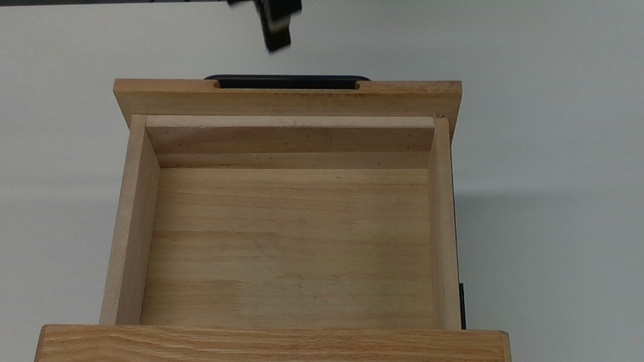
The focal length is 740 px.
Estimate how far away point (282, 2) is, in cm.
56.9
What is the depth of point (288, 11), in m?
0.57
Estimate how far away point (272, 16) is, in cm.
56.8
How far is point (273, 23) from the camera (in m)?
0.59
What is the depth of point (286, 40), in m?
0.61
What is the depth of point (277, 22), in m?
0.60
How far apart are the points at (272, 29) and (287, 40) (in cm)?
1.8
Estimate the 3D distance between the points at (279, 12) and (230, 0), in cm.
11.5
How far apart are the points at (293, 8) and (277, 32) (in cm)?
3.5
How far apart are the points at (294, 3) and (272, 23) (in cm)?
3.2
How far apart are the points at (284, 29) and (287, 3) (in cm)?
3.6
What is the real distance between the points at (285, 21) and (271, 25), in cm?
1.2
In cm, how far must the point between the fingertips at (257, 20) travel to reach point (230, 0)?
3.8
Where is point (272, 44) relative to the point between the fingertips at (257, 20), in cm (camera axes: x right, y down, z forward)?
1.6, 3.0, -2.9
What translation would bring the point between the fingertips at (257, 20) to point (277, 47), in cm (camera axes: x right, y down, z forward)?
2.0, 3.3, -3.0
